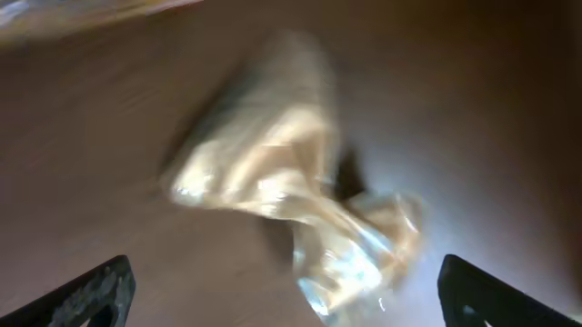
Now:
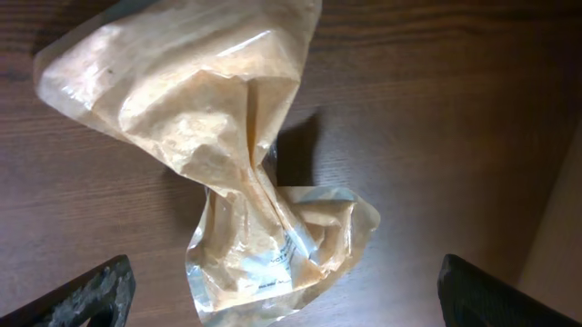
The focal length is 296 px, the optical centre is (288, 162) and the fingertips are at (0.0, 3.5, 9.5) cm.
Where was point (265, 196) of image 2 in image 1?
[332, 212]
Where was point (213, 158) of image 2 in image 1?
[288, 199]
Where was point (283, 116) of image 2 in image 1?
[323, 156]
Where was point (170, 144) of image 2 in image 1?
[258, 201]
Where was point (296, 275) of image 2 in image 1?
[379, 264]
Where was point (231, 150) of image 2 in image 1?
[298, 189]
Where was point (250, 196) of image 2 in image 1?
[322, 216]
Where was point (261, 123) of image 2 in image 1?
[311, 166]
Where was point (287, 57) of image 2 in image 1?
[312, 117]
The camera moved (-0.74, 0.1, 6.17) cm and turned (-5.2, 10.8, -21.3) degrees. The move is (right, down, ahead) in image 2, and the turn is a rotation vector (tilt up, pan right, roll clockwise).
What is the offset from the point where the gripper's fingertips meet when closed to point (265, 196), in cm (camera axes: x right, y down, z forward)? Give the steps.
In image 1: (332, 212)
Lens distortion: small
Corrected for the turn = (332, 212) rotated by (5.2, -10.8, 21.3) degrees = (261, 187)
Parallax in y = 187 − 196 = -9 px, too small to triangulate
Estimated depth ≈ 14.9 cm
Right of the camera = (x − centre x) × depth / focal length = (265 − 288) × 14.9 / 296 = -1.2 cm
Down from the camera = (y − centre y) × depth / focal length = (196 − 162) × 14.9 / 296 = 1.7 cm
Offset = (right, down, depth) − fingertips = (-1.2, 1.7, 14.9) − (0.0, 3.5, 9.5) = (-1.2, -1.8, 5.4) cm
Would the fingertips close on that exact spot? no
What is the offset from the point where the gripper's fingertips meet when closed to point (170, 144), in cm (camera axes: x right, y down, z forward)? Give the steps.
In image 1: (258, 201)
Lens distortion: small
Corrected for the turn = (258, 201) rotated by (5.2, -10.8, 21.3) degrees = (194, 151)
Parallax in x = 194 − 170 = 24 px
Pixels from centre = 194 − 288 = -94 px
Depth = (focal length × move right − pixels from centre × move ahead) / parallax = (296 × (-0.74) − (-94) × 6.17) / 24 = (-219.04 − (-579.98)) / 24 = 360.94 / 24 = 15.0 cm
Right of the camera = (x − centre x) × depth / focal length = (170 − 288) × 15.0 / 296 = -6.0 cm
Down from the camera = (y − centre y) × depth / focal length = (144 − 162) × 15.0 / 296 = -0.9 cm
Offset = (right, down, depth) − fingertips = (-6.0, -0.9, 15.0) − (0.0, 3.5, 9.5) = (-6.0, -4.4, 5.5) cm
Would the fingertips close on that exact spot? no
